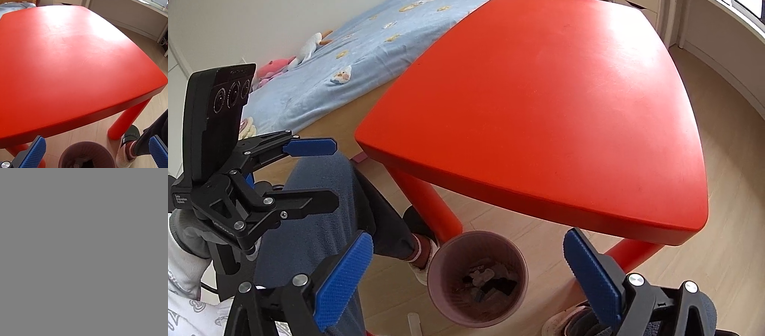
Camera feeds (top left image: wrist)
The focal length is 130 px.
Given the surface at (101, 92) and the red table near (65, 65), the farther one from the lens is the red table near (65, 65).
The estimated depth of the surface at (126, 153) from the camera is 53.6 centimeters.
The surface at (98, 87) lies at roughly 27.2 centimeters from the camera.
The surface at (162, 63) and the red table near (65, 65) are 157.8 centimeters apart.
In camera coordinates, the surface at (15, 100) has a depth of 21.7 centimeters.
